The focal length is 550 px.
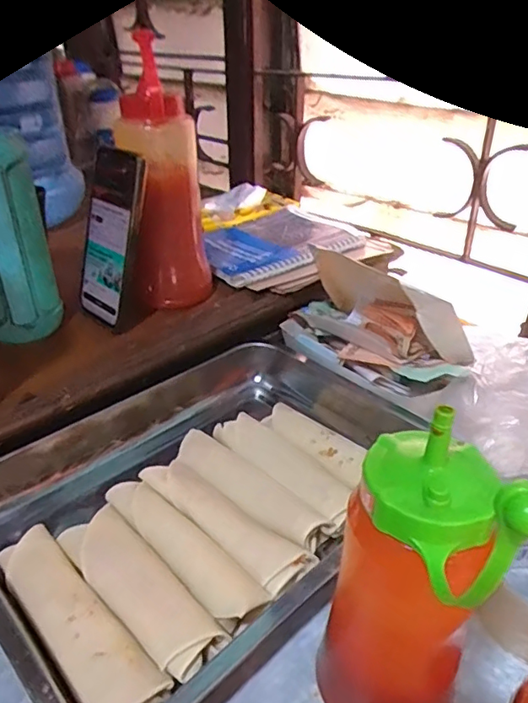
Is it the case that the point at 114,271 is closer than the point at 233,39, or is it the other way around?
the point at 114,271

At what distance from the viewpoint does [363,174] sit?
847 mm

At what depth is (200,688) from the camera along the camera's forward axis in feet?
0.951

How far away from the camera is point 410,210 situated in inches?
32.54

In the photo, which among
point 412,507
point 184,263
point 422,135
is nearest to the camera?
point 412,507

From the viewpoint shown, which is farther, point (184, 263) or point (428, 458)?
point (184, 263)

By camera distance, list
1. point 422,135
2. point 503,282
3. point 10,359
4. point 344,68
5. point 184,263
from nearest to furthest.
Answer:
1. point 10,359
2. point 184,263
3. point 422,135
4. point 503,282
5. point 344,68

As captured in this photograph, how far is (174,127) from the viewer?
50.0cm

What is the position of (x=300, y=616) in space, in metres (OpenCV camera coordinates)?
(0.024, 0.176, 0.367)

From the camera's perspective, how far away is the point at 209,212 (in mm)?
759

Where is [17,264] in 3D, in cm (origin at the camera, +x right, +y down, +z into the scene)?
(-21.1, -7.5, 47.1)

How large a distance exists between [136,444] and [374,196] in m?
0.557

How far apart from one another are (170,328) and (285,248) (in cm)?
20.6

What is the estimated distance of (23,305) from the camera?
19.48 inches

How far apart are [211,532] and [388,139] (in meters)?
0.622

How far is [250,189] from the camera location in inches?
31.69

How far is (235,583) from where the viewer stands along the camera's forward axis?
0.358m

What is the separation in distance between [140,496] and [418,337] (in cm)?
29.7

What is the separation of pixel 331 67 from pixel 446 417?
4.660ft

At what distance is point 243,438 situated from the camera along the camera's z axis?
488 mm

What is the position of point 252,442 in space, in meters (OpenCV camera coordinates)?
(-0.010, 0.080, 0.483)

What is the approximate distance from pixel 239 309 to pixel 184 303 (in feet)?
0.196

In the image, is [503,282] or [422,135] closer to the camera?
[422,135]
